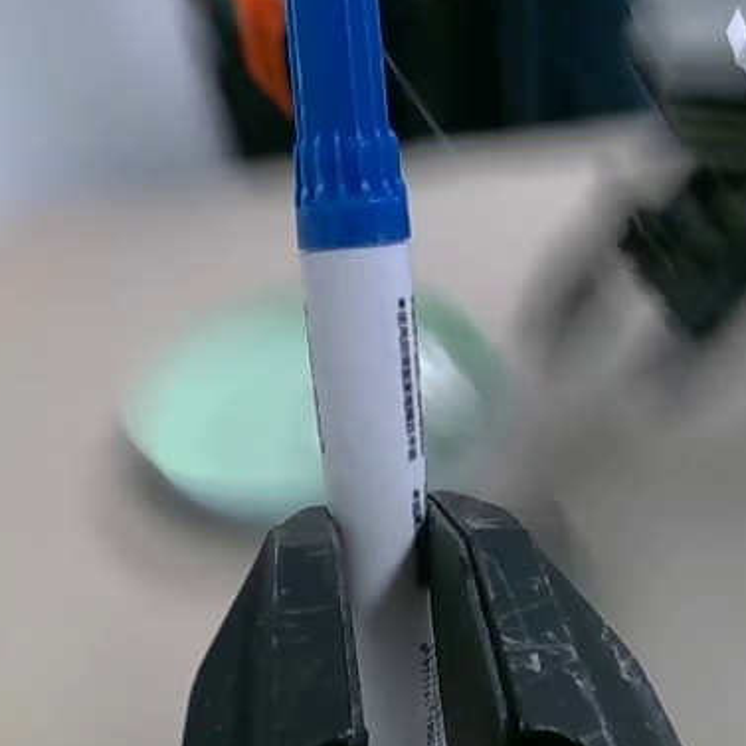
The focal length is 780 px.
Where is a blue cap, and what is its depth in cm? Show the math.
Position in the image: (351, 188)
Edge pixels: (296, 107), (386, 102)
Size in pixels = √((386 − 296)² + (107 − 102)²) = 90 px
True size ≈ 1.0 cm
Distance = focal length × true size ÷ size in pixels = 780 × 1.0 ÷ 90 = 8.7 cm
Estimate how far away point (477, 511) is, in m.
0.092
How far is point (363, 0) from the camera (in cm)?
8.5
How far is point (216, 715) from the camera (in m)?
0.064
